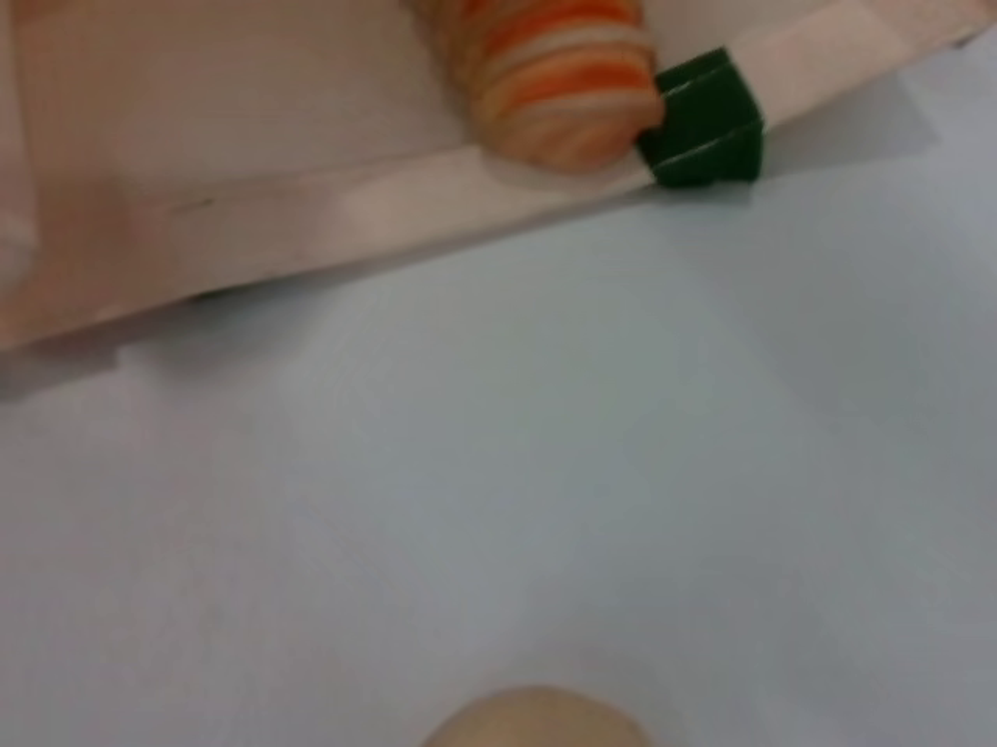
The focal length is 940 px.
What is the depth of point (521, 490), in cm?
25.7
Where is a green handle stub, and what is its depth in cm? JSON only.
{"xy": [708, 143], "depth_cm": 29.1}
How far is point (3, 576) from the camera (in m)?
0.23
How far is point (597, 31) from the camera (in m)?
0.27
